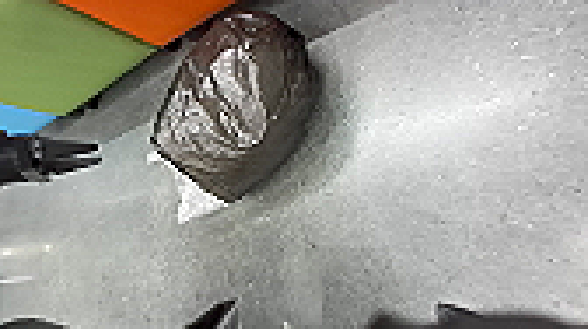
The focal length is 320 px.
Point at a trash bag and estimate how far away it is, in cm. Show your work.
Position in the image: (236, 110)
Edge pixels: (186, 174), (293, 31)
Span in the image = √((293 - 186)² + (174 - 31)²) = 179 px
Real span ≈ 31.4 cm
Distance = focal length · real span / span in the image = 320 · 31.4 / 179 = 56.1 cm
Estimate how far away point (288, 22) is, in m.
0.742
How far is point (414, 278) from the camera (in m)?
0.523
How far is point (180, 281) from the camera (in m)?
0.839
